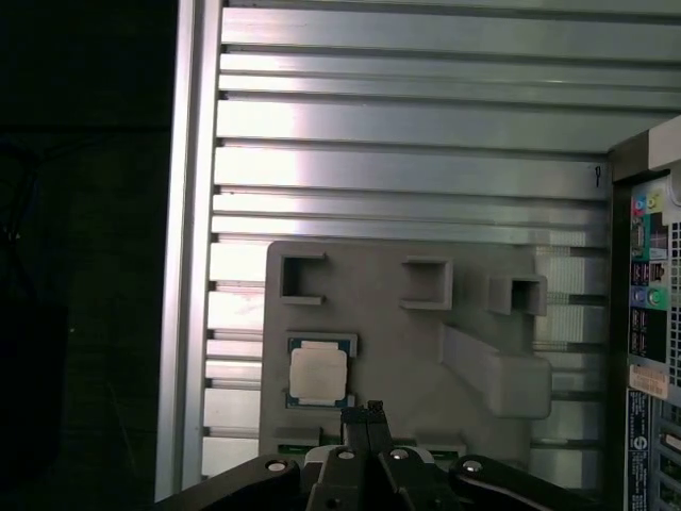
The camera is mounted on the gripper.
Operator: From the camera, how far is the surface at x=102, y=160, in cm? Answer in JSON.
Robot: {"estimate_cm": 120}
Operator: From the camera, how far is the surface at x=425, y=379, in cm? Answer in JSON.
Robot: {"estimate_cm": 34}
Operator: From the camera, how far is the surface at x=630, y=415, in cm? Answer in JSON.
Robot: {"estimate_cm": 33}
